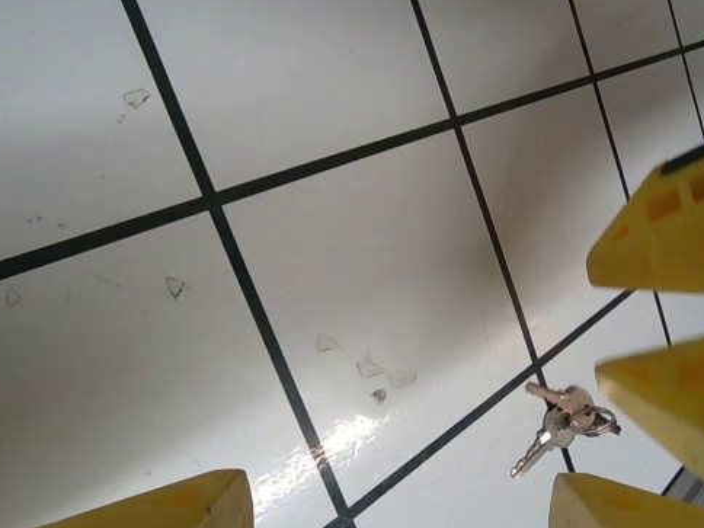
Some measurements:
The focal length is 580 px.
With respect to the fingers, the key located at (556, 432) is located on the right.
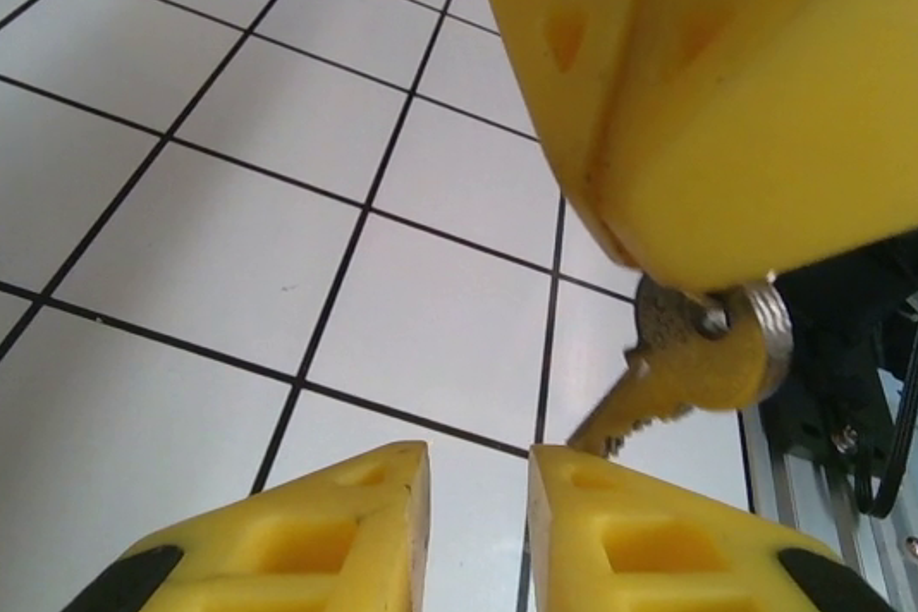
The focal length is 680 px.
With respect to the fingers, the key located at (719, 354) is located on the right.
